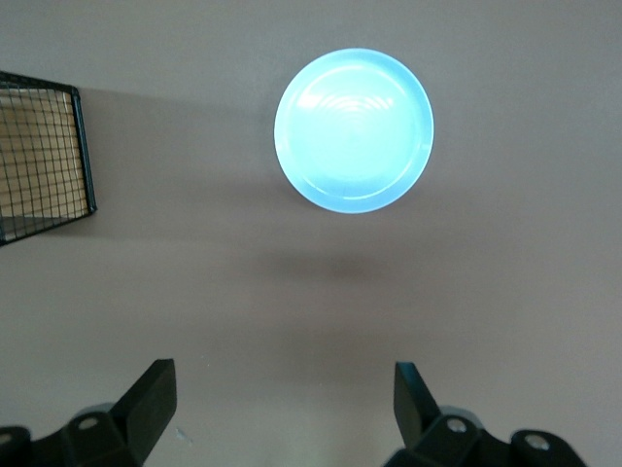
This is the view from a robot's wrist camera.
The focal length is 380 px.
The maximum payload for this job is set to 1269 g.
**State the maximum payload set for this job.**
1269 g

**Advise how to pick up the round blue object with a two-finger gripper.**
Grip it gently by the rim.

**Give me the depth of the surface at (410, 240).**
19.2 inches

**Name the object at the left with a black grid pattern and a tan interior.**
A wire mesh basket

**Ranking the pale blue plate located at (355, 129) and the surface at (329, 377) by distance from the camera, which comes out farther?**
the surface at (329, 377)

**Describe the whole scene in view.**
A round, pale blue plate lies on a plain grey surface. Part of a black wire mesh basket with a tan interior shows at the left edge. Two dark gripper fingers reach in from the bottom.

